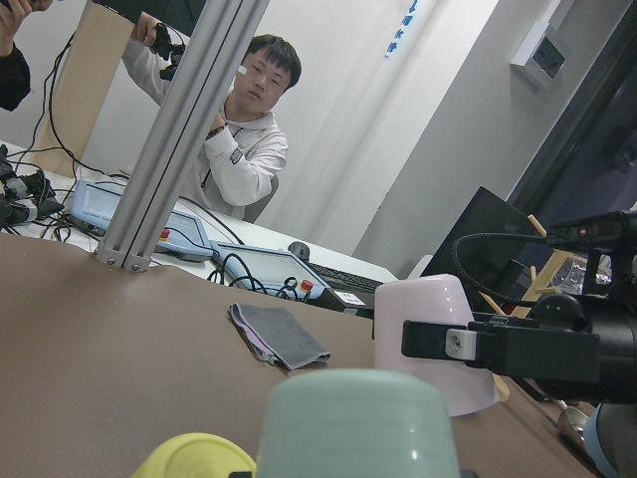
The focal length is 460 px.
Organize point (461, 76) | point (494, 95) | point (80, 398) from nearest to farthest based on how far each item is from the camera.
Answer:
1. point (80, 398)
2. point (461, 76)
3. point (494, 95)

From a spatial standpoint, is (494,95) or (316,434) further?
(494,95)

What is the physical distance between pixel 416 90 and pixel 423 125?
0.746 feet

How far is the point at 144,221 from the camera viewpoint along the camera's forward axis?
2.032 ft

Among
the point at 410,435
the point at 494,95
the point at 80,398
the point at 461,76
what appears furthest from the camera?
the point at 494,95

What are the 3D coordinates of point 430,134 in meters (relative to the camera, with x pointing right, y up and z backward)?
(0.593, 0.568, -2.465)

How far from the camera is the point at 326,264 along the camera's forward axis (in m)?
1.51

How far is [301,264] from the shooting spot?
1.29 m

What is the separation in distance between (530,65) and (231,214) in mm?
1939

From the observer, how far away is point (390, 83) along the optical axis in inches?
103.03

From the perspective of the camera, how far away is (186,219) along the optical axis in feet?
3.81

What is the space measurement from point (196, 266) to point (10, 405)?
661 millimetres

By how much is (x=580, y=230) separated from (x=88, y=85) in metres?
1.06

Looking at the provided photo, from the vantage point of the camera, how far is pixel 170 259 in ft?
3.24

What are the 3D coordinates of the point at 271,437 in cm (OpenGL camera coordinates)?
(-1.3, -5.4, -12.7)

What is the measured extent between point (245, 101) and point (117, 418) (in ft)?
4.27

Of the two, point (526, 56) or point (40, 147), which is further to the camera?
point (526, 56)

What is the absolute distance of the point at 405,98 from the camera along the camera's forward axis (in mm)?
2548

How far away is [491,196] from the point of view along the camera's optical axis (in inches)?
39.87

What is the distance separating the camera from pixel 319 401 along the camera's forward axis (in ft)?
0.40

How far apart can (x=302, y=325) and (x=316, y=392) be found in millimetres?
649

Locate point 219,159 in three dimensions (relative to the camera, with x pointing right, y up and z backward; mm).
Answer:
(-290, 238, -1347)

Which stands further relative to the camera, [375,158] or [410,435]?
[375,158]
